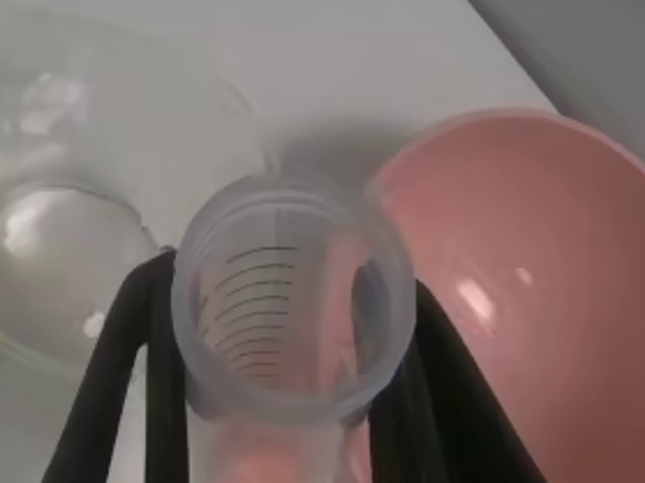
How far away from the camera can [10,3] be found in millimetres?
264

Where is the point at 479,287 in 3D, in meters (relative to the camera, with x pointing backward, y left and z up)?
(-0.300, -0.059, -0.018)

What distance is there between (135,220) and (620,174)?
167mm

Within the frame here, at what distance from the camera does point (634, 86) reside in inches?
13.08

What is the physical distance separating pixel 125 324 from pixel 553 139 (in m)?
0.196

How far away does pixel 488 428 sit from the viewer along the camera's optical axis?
9.1cm

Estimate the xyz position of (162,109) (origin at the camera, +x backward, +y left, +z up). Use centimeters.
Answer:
(-28.1, 6.0, 4.9)

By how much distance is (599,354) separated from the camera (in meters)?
0.294

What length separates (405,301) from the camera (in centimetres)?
10.3

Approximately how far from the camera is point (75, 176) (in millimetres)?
261

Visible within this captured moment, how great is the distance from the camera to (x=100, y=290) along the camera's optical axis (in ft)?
0.836

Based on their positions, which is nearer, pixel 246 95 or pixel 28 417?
pixel 28 417

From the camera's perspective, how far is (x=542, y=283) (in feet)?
0.986

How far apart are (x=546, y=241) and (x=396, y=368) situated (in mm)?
209

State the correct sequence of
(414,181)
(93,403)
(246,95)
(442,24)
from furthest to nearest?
(442,24) > (246,95) > (414,181) > (93,403)

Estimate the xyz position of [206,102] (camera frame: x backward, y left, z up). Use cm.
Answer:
(-28.9, 4.5, 5.3)

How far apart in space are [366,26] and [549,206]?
107 millimetres

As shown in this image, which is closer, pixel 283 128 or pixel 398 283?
pixel 398 283

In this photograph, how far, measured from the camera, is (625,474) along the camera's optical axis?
26.8 cm

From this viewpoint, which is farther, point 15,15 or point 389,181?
point 15,15

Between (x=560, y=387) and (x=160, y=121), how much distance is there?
0.598 ft

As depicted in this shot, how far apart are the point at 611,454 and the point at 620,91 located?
0.150 m

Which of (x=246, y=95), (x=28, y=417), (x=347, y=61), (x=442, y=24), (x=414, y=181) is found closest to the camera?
(x=28, y=417)
